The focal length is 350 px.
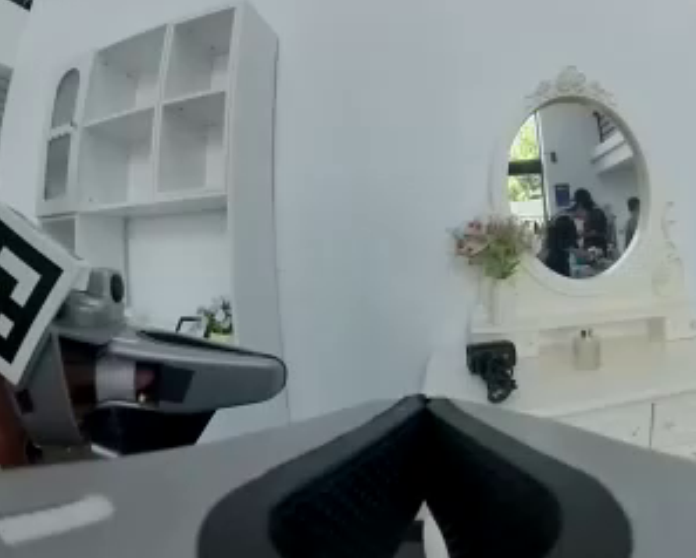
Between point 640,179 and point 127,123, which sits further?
point 127,123

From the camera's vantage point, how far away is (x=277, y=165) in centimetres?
118.5

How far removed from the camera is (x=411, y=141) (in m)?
1.04

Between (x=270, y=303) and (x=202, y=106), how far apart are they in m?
0.69

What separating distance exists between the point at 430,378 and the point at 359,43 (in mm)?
1084

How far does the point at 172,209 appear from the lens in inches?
47.71

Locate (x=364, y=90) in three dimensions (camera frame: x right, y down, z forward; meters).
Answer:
(0.036, -0.618, 1.072)

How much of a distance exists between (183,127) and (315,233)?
23.70 inches

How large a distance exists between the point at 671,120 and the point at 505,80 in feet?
1.92

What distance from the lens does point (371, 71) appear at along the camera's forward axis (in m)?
1.06

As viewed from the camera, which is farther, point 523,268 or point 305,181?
point 305,181

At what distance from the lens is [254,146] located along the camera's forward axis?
107.6 cm

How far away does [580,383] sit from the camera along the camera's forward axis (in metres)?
0.66

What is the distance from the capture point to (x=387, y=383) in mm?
1123

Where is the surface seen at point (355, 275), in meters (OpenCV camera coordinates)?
(0.021, -0.011, 1.132)

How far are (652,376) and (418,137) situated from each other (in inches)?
36.16

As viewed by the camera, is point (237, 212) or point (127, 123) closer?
point (237, 212)

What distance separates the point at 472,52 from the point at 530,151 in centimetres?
38.2

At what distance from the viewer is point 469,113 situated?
96.9cm

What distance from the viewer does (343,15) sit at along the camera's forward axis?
3.515ft

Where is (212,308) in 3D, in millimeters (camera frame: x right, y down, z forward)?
(-477, 106, 1257)
